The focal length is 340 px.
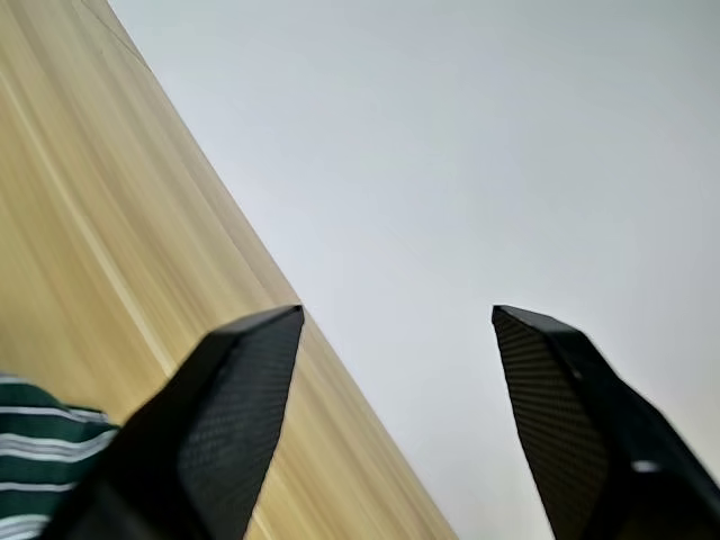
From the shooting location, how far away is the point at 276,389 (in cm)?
8.9

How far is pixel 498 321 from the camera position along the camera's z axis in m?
0.095

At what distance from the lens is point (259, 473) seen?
0.080 m

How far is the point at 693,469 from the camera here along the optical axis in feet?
0.172

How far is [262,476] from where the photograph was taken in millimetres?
82

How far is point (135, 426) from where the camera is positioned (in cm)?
5.7

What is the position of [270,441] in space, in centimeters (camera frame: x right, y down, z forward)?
(-2.3, 3.7, 8.6)

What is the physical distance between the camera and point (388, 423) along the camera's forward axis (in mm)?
617

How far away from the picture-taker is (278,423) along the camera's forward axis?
0.091m

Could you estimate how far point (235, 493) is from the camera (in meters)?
0.071
